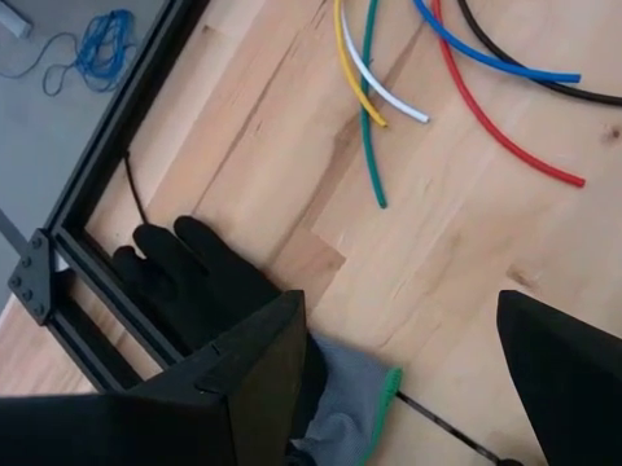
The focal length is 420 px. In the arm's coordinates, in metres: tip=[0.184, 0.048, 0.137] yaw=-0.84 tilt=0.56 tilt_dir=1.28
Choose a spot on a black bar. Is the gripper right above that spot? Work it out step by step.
Black bar: at (95, 355)
Where the gripper would land: (464, 297)
Error right in the image ≈ -0.285 m
Error up in the image ≈ -0.045 m
Image right, in the arm's axes = (cos(yaw), sin(yaw)) = (cos(-0.84), sin(-0.84)) = (0.667, -0.745)
Image up, in the arm's axes = (-sin(yaw), cos(yaw)) = (0.745, 0.667)
Move = error right * image right + error up * image up = -0.285 * (0.667, -0.745) + (-0.045) * (0.745, 0.667) = (-0.224, 0.182) m
Goal = tip + move = (0.184, 0.048) + (-0.224, 0.182) = (-0.040, 0.230) m
Length of the move = sqrt((-0.224)^2 + 0.182^2) = 0.289 m
Lined up (within 0.02 m)? 0.289 >= 0.02, so no
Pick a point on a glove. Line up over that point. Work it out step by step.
Glove: at (201, 289)
Where the gripper would land: (464, 297)
Error right in the image ≈ -0.179 m
Error up in the image ≈ 0.006 m
Image right, in the arm's axes = (cos(yaw), sin(yaw)) = (cos(-0.84), sin(-0.84)) = (0.667, -0.745)
Image up, in the arm's axes = (-sin(yaw), cos(yaw)) = (0.745, 0.667)
Move = error right * image right + error up * image up = -0.179 * (0.667, -0.745) + 0.006 * (0.745, 0.667) = (-0.115, 0.137) m
Goal = tip + move = (0.184, 0.048) + (-0.115, 0.137) = (0.069, 0.185) m
Length of the move = sqrt((-0.115)^2 + 0.137^2) = 0.179 m
Lined up before the move (within 0.02 m)? 0.179 >= 0.02, so no
